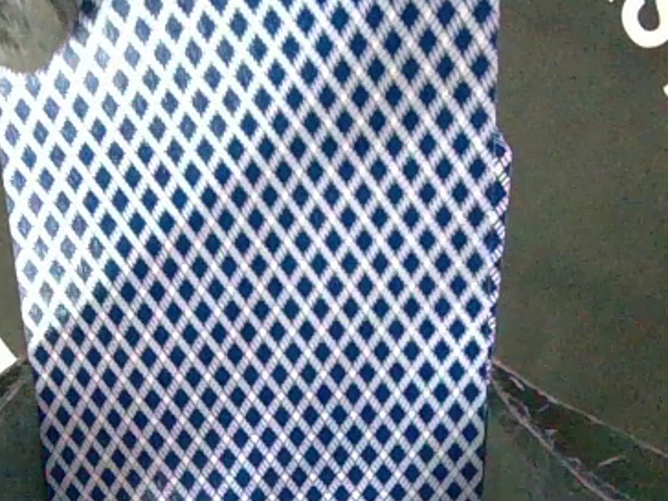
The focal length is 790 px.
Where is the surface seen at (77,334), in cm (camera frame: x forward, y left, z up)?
(10.4, 3.5, -1.1)

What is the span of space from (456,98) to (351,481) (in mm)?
52

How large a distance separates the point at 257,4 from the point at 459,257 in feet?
0.129

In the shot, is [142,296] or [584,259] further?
[584,259]

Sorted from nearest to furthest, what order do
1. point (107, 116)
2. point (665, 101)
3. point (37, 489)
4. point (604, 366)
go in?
point (37, 489)
point (107, 116)
point (665, 101)
point (604, 366)

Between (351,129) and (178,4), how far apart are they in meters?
0.025

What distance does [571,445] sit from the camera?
0.298ft

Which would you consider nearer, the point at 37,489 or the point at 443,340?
the point at 37,489

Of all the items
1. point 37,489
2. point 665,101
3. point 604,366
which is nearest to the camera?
point 37,489

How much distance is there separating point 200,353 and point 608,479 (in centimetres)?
5.1

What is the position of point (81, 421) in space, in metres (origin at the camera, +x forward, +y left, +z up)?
(0.096, 0.031, -0.021)

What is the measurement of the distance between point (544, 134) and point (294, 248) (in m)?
0.165

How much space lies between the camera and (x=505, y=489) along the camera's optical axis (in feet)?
0.254

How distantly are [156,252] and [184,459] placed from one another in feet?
0.096

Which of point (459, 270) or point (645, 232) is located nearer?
point (459, 270)

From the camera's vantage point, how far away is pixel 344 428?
0.106 metres

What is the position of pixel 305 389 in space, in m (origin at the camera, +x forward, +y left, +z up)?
(0.105, 0.004, -0.018)

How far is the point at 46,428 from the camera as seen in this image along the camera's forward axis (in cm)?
9.3

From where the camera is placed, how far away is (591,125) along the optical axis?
245 millimetres

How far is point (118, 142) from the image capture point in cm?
9.6

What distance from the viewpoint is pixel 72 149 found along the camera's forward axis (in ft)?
0.317

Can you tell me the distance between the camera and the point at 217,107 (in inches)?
3.74

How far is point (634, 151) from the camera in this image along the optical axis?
24.7 centimetres
